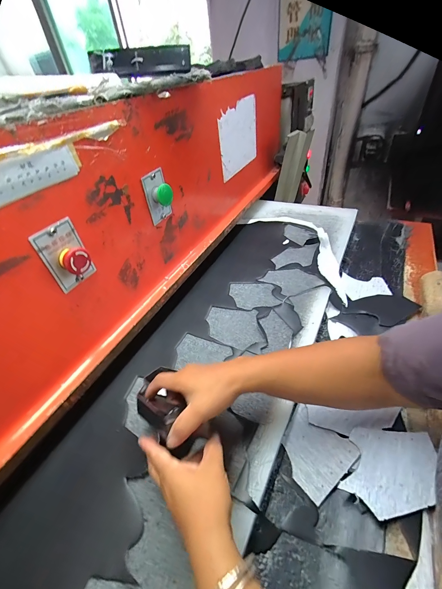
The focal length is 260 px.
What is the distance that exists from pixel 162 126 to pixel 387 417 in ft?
2.01

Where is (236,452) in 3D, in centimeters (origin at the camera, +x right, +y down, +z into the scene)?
(2.2, 22.9, 38.0)

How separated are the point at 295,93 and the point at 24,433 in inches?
44.28

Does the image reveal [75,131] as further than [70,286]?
No

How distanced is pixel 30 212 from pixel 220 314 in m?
0.38

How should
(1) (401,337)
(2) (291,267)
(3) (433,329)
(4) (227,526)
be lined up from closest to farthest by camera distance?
(4) (227,526) → (3) (433,329) → (1) (401,337) → (2) (291,267)

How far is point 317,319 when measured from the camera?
1.803 feet

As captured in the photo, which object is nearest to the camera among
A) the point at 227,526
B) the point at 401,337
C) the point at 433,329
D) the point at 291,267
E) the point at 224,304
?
the point at 227,526

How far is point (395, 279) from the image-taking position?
24.55 inches

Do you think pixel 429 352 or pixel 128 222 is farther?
pixel 128 222

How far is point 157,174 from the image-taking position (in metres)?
0.49

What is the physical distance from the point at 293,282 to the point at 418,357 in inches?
14.45

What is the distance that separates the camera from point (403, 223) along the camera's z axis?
0.79 meters

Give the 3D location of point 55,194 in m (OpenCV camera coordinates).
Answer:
(-0.211, -0.127, 0.337)

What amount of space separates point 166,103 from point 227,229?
13.85 inches

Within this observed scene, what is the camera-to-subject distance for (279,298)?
60.8cm

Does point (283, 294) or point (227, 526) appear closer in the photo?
point (227, 526)

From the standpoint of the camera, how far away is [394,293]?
592mm

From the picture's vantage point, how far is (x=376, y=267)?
0.69 m

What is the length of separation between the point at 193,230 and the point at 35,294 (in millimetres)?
361

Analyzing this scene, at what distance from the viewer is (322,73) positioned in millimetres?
1063

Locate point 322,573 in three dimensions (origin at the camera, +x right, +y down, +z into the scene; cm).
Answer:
(11.7, 32.2, 30.4)

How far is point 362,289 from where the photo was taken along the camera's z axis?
644 millimetres
